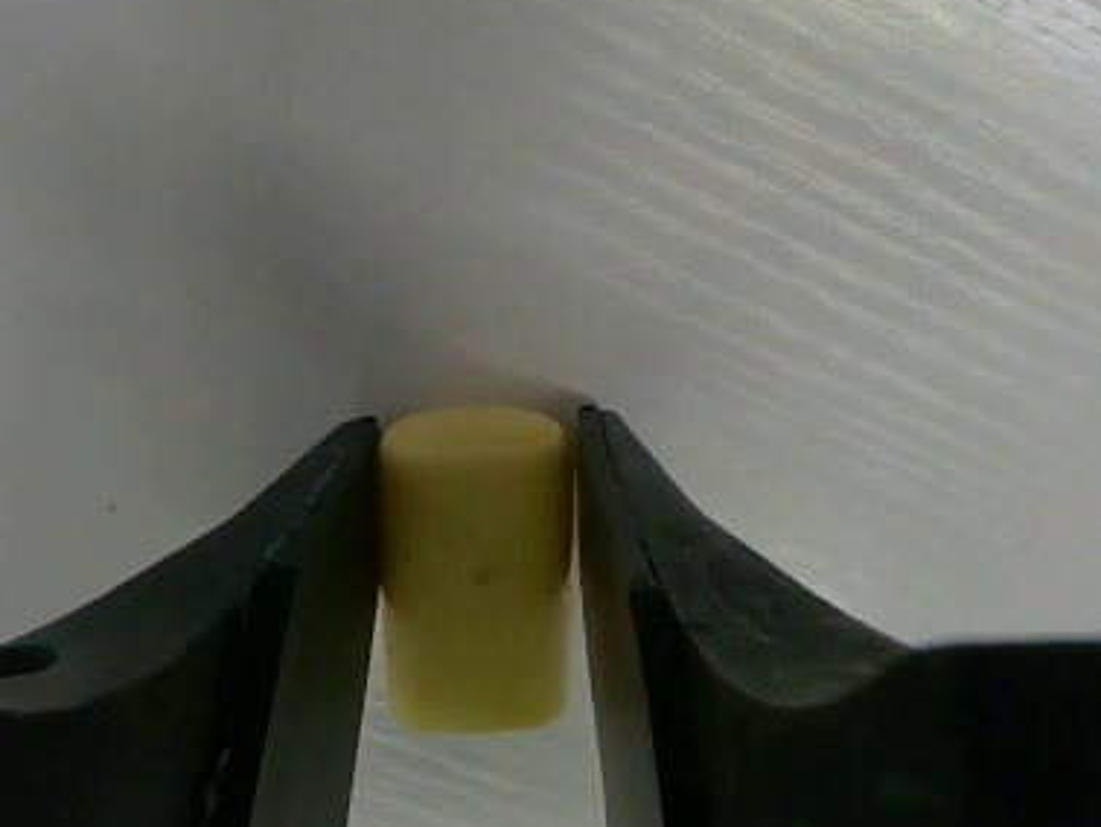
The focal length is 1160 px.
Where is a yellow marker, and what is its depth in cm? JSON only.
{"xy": [476, 479], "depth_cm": 13.7}
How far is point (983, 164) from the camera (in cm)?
14.3
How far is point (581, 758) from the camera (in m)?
0.166
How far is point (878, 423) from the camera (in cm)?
15.2
